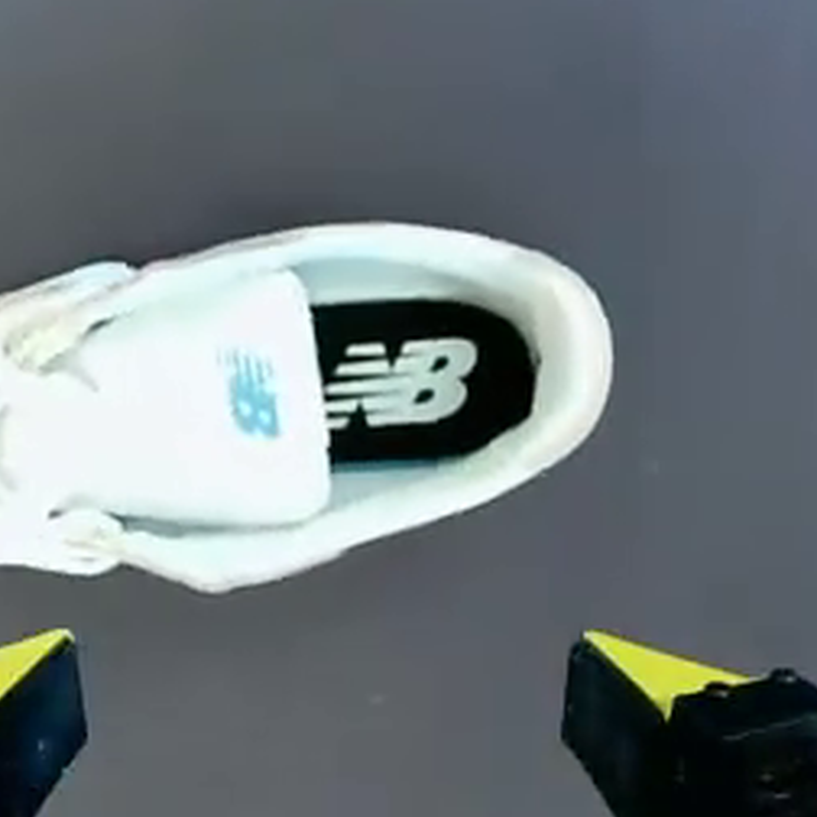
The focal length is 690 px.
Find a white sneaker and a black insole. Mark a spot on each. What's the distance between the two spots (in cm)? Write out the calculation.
White sneaker: pixel (215, 419), depth ≈ 18.0 cm
Black insole: pixel (432, 377), depth ≈ 23.0 cm
Difference in the image plane ≈ 6.6 cm
Depth difference = 23.0 - 18.0 = 5.0 cm
Distance = sqrt(difference in the image plane^2 + depth difference^2) = sqrt(6.6^2 + 5.0^2) = 8.3 cm
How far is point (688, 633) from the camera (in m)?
0.279
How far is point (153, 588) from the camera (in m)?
0.274
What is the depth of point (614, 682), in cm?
8.5
